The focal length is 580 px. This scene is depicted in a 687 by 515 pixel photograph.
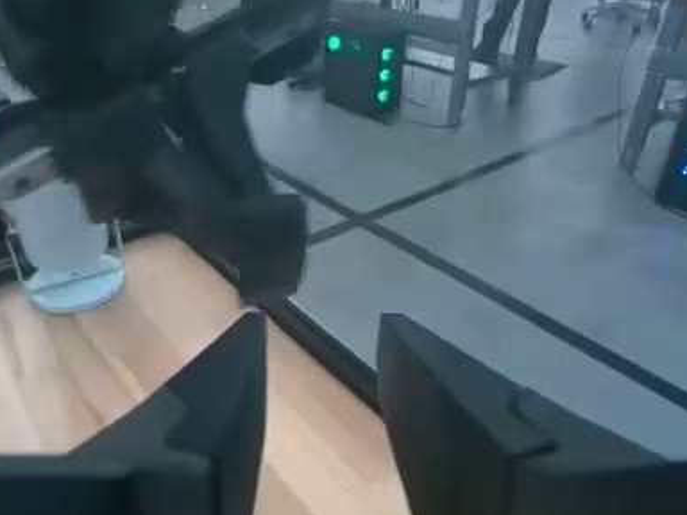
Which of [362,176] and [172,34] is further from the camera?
[362,176]

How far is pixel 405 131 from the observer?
3537 millimetres

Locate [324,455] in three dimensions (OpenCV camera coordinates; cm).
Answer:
(-1.6, 15.3, 45.2)

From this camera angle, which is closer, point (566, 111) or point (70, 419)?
point (70, 419)

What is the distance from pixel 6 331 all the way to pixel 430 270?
1846 mm

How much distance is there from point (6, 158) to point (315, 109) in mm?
3795

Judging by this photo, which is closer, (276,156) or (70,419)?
(70,419)

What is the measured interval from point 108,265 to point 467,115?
11.206ft

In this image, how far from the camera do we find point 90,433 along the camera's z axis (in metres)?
0.451

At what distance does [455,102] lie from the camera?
3563mm

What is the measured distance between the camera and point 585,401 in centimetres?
173.2

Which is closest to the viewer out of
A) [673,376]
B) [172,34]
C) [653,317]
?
[172,34]

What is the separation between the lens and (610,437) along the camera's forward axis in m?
0.070

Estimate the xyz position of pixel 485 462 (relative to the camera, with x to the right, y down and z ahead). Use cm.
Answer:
(1.6, 2.4, 7.0)

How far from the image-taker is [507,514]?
6.6 cm

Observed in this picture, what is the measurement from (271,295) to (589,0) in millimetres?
5102

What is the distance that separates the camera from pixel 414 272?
2256 mm

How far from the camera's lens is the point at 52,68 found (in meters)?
0.174

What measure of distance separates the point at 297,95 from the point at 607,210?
87.80 inches

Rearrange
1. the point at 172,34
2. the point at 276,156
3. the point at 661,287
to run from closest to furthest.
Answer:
the point at 172,34, the point at 661,287, the point at 276,156

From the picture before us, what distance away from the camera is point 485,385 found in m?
0.081

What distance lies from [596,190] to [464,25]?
119.3 centimetres

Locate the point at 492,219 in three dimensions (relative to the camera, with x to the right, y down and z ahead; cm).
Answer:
(63.6, -16.7, 262.7)
